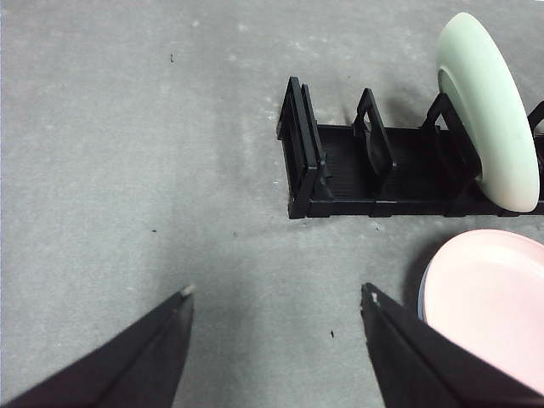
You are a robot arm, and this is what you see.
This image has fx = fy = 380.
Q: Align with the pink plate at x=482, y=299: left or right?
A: Easy: right.
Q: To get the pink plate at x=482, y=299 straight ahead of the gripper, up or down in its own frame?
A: Shift down.
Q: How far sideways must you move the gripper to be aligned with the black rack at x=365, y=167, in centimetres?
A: My estimate is 9.4 centimetres right.
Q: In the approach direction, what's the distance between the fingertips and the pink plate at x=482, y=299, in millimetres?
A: 200 millimetres.
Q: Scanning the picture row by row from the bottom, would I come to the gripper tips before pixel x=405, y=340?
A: No.
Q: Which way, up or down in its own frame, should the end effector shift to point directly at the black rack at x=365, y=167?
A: You'd move down.
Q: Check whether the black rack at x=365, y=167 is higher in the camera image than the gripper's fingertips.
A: Yes.
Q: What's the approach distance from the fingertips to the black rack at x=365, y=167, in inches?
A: 12.0 inches forward.
